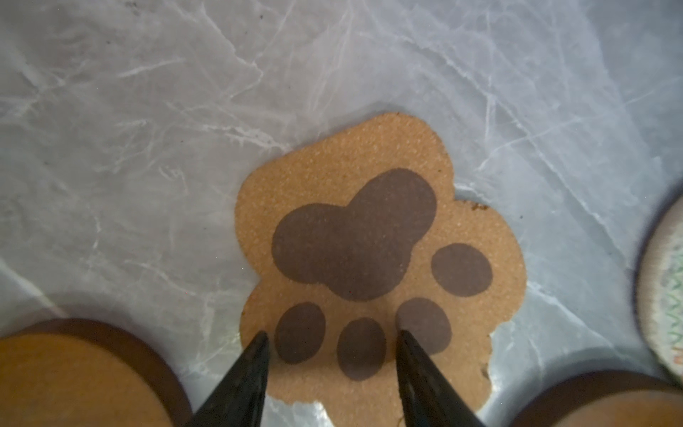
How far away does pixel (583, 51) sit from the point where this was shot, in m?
about 0.100 m

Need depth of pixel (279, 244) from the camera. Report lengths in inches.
about 3.8 in

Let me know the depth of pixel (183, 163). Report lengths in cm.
about 10.3 cm

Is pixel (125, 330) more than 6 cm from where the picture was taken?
yes

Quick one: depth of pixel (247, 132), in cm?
about 10.2 cm

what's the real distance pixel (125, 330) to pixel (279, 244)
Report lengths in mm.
about 80 mm

